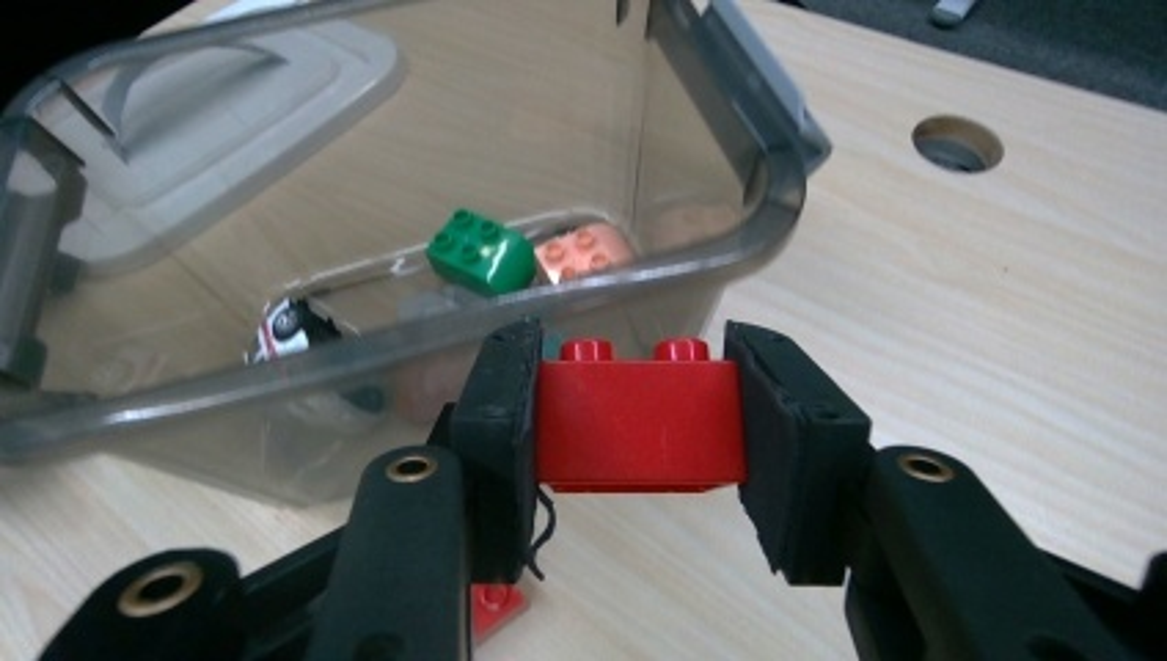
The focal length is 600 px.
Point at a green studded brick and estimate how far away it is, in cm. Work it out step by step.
Position in the image: (483, 249)
Opposite edges: (435, 235), (531, 277)
Size in the image = √((531 - 435)² + (277 - 235)²) = 105 px
True size ≈ 5.3 cm
Depth = focal length · true size / size in the image = 600 · 5.3 / 105 = 30.3 cm
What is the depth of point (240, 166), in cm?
26.0
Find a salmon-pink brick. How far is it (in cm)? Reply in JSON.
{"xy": [587, 249], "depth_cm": 29.0}
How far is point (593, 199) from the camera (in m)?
0.33
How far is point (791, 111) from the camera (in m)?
0.17
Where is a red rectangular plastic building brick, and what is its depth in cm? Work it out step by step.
Position in the image: (634, 420)
Opposite edges: (639, 362), (639, 491)
Size in the image = 491 - 362 = 129 px
True size ≈ 2.0 cm
Depth = focal length · true size / size in the image = 600 · 2.0 / 129 = 9.3 cm
